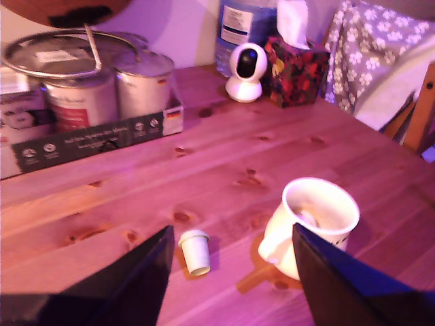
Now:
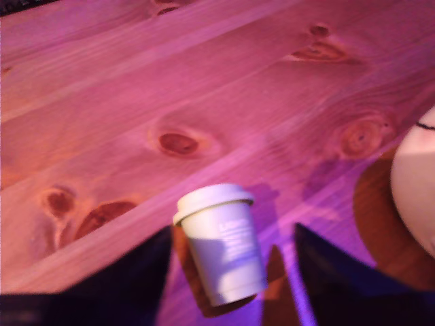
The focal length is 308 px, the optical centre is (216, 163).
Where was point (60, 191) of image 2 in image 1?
[131, 232]
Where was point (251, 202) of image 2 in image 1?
[208, 239]
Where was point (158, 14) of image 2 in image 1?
[176, 157]
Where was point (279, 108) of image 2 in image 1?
[227, 205]
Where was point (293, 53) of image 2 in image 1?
[237, 181]
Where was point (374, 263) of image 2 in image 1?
[254, 268]
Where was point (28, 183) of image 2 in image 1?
[119, 227]
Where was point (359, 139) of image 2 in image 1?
[259, 221]
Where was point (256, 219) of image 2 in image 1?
[210, 249]
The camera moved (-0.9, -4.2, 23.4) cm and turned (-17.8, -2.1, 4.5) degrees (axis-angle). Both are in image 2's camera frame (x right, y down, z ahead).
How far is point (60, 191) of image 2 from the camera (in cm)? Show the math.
Same point in image 1: (131, 232)
Lens distortion: small
Corrected for the turn = (131, 232) rotated by (17.8, 2.1, -4.5) degrees = (147, 141)
Shift in x = 147 - 60 = 87 px
Pixels from centre = 147 - 216 = -69 px
Depth = (focal length * move right - pixels from centre * move ahead) / shift = (308 * (-0.9) - (-69) * 23.4) / 87 = (-277.2 - (-1614.6)) / 87 = 1337.4 / 87 = 15.4 cm
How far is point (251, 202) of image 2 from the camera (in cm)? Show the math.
Same point in image 1: (208, 239)
Lens distortion: small
Corrected for the turn = (208, 239) rotated by (17.8, 2.1, -4.5) degrees = (222, 142)
Shift in y = 142 - 202 = -60 px
Pixels from centre = 142 - 163 = -21 px
Depth = (focal length * move down - pixels from centre * move ahead) / shift = (308 * (-4.2) - (-21) * 23.4) / (-60) = (-1293.6 - (-491.4)) / (-60) = -802.2 / (-60) = 13.4 cm
